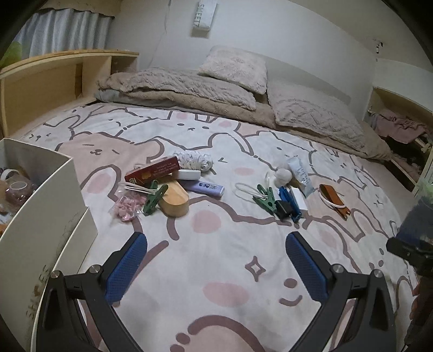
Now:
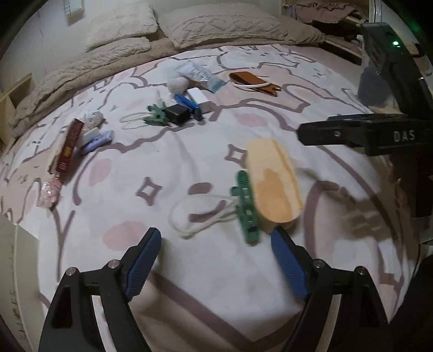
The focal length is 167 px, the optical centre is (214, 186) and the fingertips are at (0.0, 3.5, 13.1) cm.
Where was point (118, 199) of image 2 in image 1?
[226, 262]
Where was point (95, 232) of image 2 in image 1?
[194, 278]
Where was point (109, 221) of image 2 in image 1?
[212, 275]
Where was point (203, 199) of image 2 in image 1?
[291, 290]
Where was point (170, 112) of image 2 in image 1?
[281, 207]
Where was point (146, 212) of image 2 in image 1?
[252, 285]
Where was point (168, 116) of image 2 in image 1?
[278, 208]
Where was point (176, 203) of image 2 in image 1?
[273, 287]
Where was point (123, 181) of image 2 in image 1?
[232, 247]
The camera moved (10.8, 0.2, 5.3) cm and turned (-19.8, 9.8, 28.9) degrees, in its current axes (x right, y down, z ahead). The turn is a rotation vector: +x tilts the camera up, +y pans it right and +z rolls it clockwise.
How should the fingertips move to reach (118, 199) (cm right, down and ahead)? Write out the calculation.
Same point in image 1: (226, 262)
Lens distortion: too large to triangulate
Depth by eye ≈ 15.4 cm
Right of the camera ≈ -10.1 cm
Down from the camera ≈ 1.4 cm
Offset = (right, down, depth) - fingertips = (-10.1, 1.4, 15.4) - (0.0, 3.5, 13.1) = (-10.1, -2.1, 2.3) cm
Is that point where the fingertips would close? no
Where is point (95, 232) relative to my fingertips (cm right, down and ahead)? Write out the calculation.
Same point in image 1: (194, 278)
Lens distortion: too large to triangulate
Depth by eye ≈ 13.4 cm
Right of the camera ≈ -12.2 cm
Down from the camera ≈ 4.8 cm
Offset = (right, down, depth) - fingertips = (-12.2, 4.8, 13.4) - (0.0, 3.5, 13.1) = (-12.2, 1.3, 0.3) cm
Is that point where the fingertips would close? no
